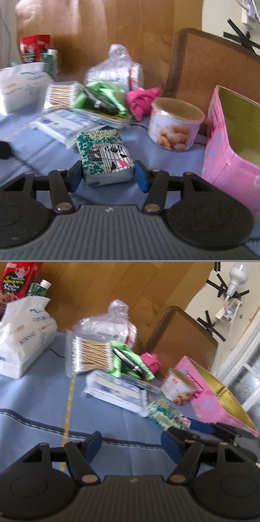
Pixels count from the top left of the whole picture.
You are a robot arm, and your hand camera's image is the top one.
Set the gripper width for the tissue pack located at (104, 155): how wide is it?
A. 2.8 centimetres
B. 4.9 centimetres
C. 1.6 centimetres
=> B. 4.9 centimetres
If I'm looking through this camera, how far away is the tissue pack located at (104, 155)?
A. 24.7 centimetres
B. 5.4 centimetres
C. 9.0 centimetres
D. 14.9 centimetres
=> D. 14.9 centimetres
